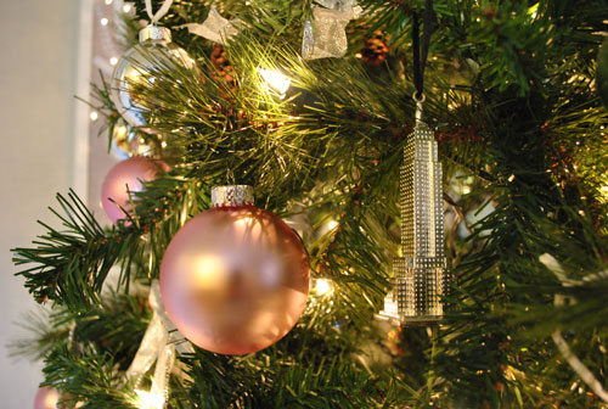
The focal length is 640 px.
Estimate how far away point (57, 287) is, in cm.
34.0
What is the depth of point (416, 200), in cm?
30.1
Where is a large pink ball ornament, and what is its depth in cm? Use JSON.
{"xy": [235, 275], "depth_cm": 30.4}
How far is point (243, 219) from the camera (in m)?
0.314
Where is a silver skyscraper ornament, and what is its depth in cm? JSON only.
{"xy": [418, 235], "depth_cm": 30.0}
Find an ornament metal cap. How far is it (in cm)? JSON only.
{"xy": [232, 196], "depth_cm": 32.7}
